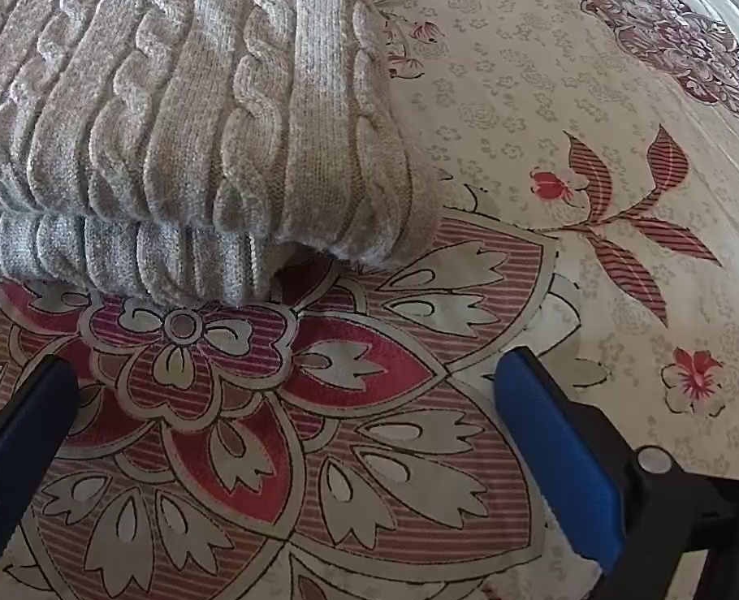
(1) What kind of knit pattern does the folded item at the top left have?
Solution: A chunky cable knit
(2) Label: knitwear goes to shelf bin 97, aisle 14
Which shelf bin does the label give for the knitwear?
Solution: Bin 97
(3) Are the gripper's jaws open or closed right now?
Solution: Open
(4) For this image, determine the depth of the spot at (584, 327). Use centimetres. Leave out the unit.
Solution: 12.6
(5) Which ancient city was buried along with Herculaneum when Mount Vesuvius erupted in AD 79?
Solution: Pompeii was buried by that eruption.
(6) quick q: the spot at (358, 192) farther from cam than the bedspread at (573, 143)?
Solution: nope
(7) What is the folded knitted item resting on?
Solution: It is resting on a cream fabric printed with red and pink flowers and leaves.
